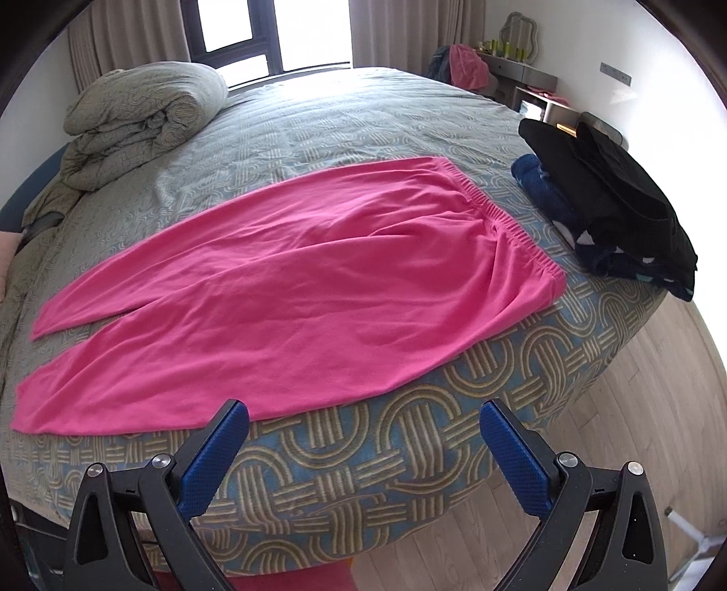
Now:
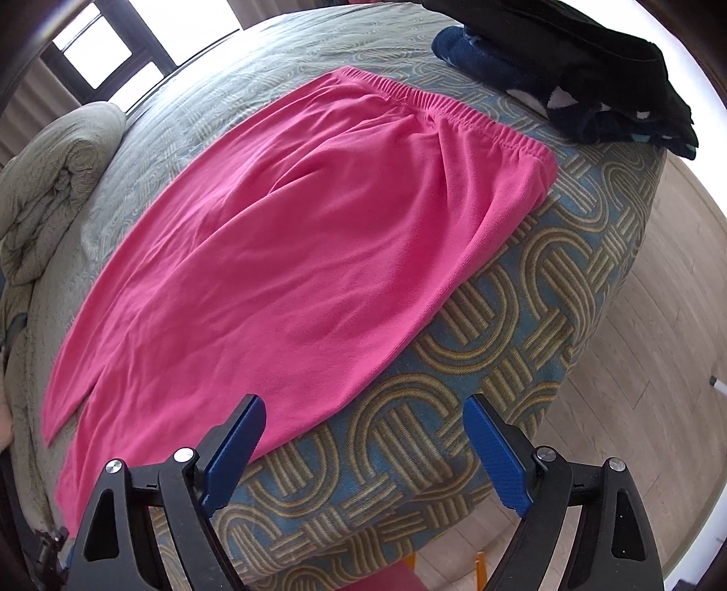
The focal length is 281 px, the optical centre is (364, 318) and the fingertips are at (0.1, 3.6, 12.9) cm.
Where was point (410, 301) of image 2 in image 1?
[448, 341]
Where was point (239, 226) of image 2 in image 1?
[343, 248]
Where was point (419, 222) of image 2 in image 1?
[467, 295]
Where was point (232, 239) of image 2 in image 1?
[335, 254]
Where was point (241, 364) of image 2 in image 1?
[313, 342]
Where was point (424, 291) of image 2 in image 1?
[458, 337]
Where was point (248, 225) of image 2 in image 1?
[350, 250]
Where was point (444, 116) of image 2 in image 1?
[504, 231]
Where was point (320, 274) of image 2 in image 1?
[392, 304]
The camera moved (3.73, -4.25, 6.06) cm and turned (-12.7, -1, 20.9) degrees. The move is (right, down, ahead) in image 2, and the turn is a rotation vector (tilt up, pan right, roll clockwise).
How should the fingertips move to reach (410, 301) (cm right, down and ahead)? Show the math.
In image 1: (448, 341)
Lens distortion: small
Without the rotation = (448, 341) rotated by (12.7, 1, -20.9) degrees = (446, 246)
Disparity in y = 246 - 301 = -55 px
Pixels from centre = 246 - 318 = -72 px
Depth = (focal length * move down - pixels from centre * move ahead) / disparity = (281 * (-4.25) - (-72) * 6.06) / (-55) = (-1194.25 - (-436.32)) / (-55) = -757.93 / (-55) = 13.8 cm
Right of the camera = (x - centre x) * depth / focal length = (410 - 364) * 13.8 / 281 = 2.3 cm
Down from the camera = (y - centre y) * depth / focal length = (301 - 318) * 13.8 / 281 = -0.8 cm
From the fingertips = (right, down, depth) - fingertips = (2.3, -0.8, 13.8) - (0.1, 3.6, 12.9) = (2.2, -4.4, 0.9) cm
If I closed now, would that point be between the fingertips? no
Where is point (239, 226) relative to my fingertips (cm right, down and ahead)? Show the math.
In image 1: (343, 248)
Lens distortion: too large to triangulate
Depth by eye ≈ 16.3 cm
Right of the camera ≈ -8.1 cm
Down from the camera ≈ -6.0 cm
From the fingertips = (right, down, depth) - fingertips = (-8.1, -6.0, 16.3) - (0.1, 3.6, 12.9) = (-8.2, -9.6, 3.4) cm
If I closed now, would that point be between the fingertips? no
